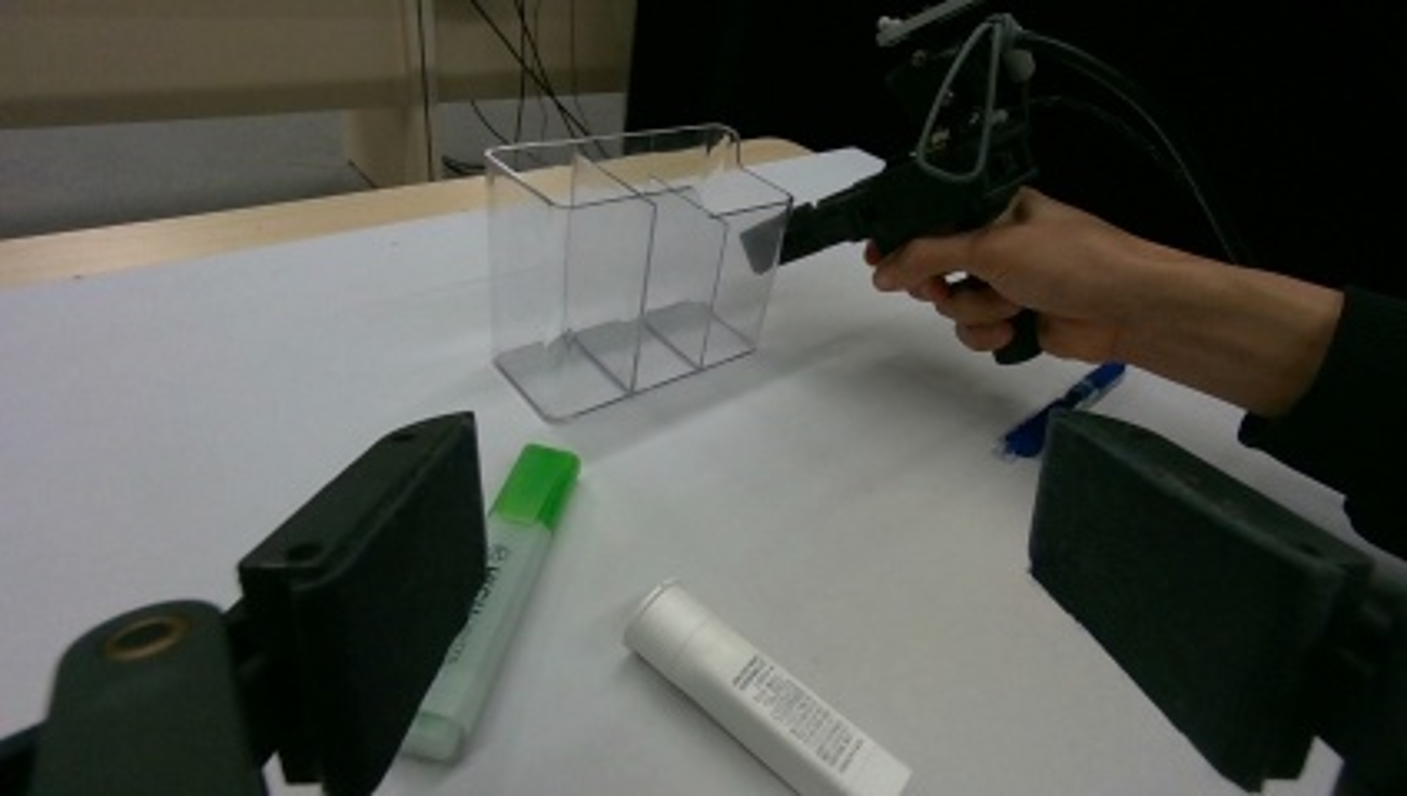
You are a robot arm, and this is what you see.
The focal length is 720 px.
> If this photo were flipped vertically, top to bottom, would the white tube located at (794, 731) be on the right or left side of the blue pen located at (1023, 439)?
Left.
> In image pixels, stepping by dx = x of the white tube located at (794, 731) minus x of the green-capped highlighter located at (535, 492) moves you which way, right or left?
Right.
